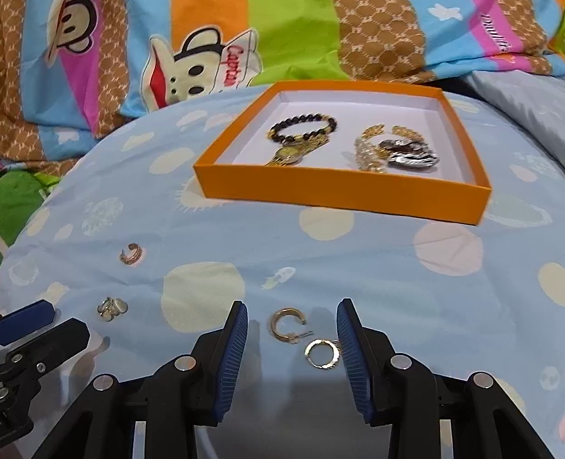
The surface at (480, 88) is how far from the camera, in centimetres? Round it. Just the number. 31
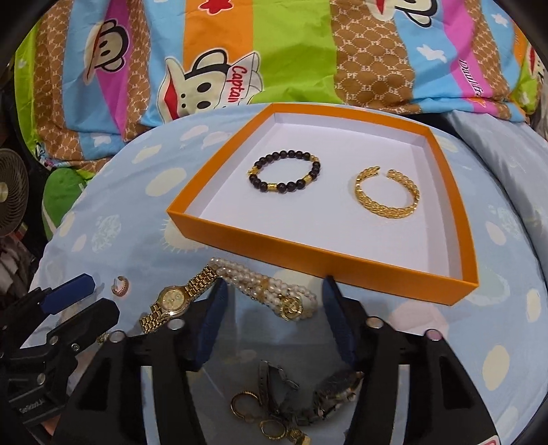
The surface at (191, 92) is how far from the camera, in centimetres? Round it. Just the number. 31
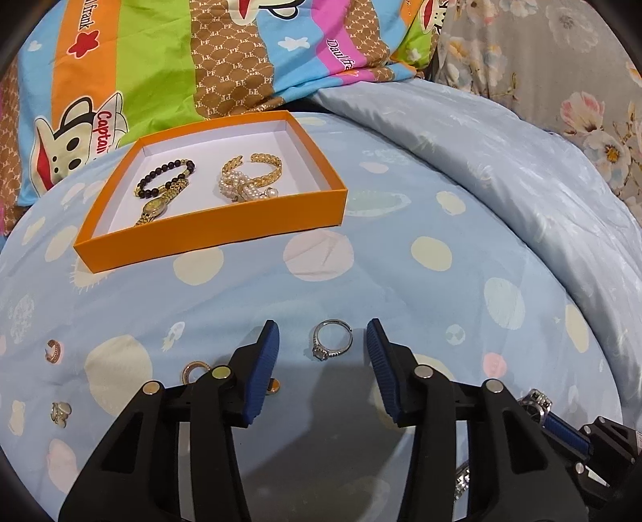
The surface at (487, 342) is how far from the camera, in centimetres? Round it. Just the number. 13
